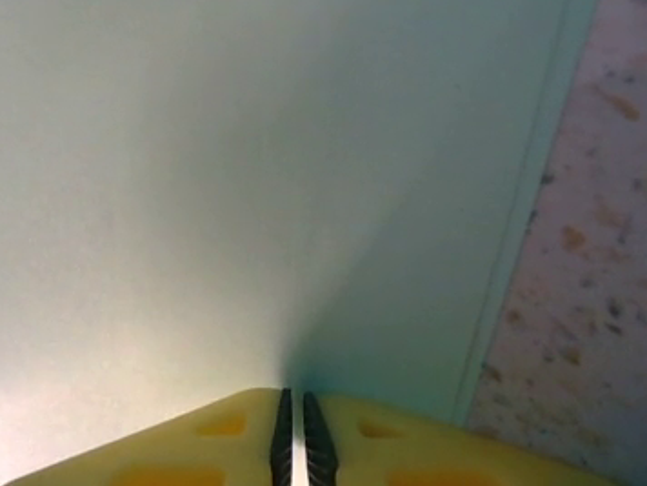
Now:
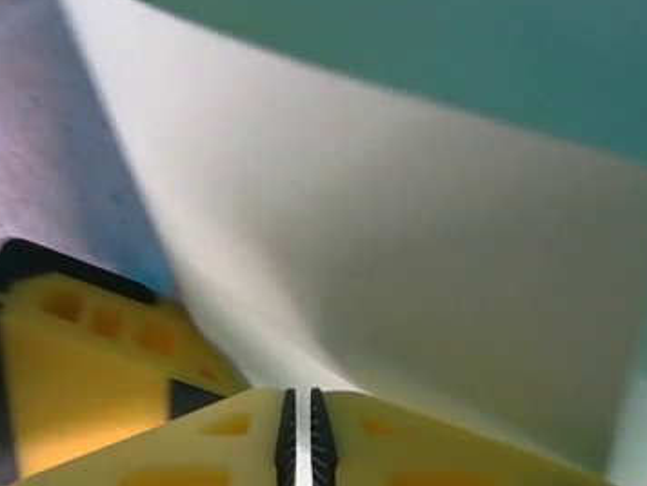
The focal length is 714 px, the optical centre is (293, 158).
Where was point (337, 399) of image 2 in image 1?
on the gripper
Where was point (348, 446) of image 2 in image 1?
on the gripper
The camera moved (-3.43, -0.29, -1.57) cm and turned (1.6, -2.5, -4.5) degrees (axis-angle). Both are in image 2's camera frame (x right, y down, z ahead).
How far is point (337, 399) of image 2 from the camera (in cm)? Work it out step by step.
Same point in image 1: it moves with the camera, so can't triangulate
Depth ≈ 8.3 cm
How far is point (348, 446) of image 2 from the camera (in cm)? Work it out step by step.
Same point in image 1: it moves with the camera, so can't triangulate
Depth ≈ 7.2 cm
